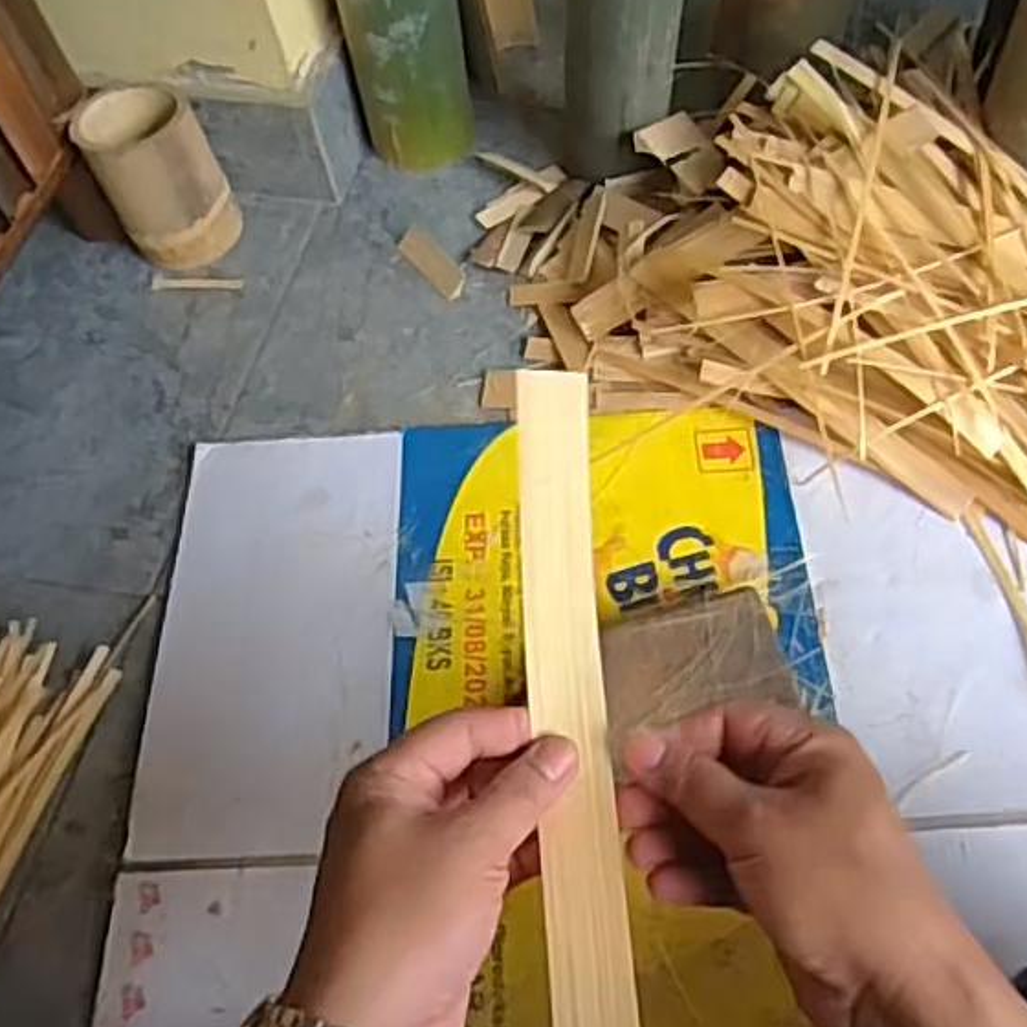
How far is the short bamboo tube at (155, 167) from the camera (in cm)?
80.9
